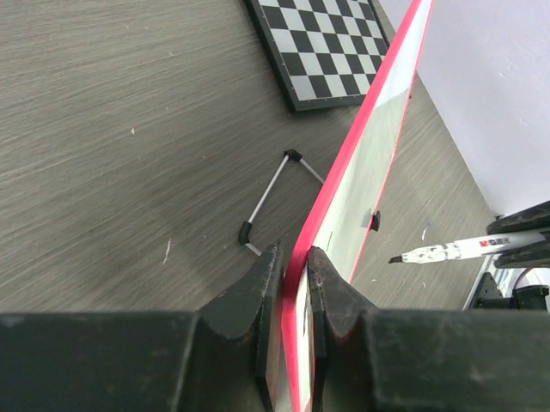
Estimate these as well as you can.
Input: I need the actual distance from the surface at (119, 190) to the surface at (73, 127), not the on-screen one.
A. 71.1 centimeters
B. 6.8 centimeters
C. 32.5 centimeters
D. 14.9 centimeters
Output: B. 6.8 centimeters
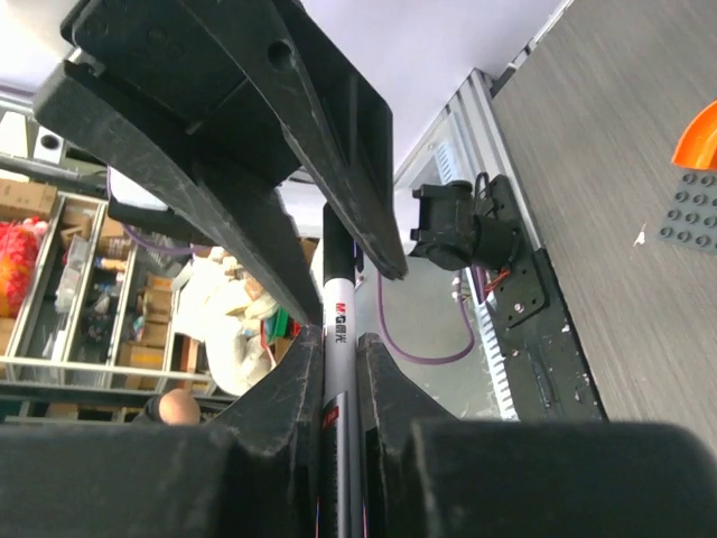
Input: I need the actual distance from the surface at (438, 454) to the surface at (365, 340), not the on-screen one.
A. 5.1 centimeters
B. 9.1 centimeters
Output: B. 9.1 centimeters
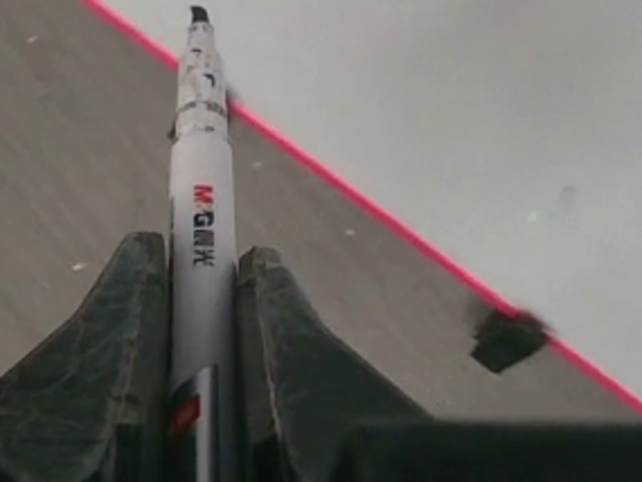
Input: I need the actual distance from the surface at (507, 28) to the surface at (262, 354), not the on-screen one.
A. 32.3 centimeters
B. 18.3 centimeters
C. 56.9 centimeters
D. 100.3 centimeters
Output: B. 18.3 centimeters
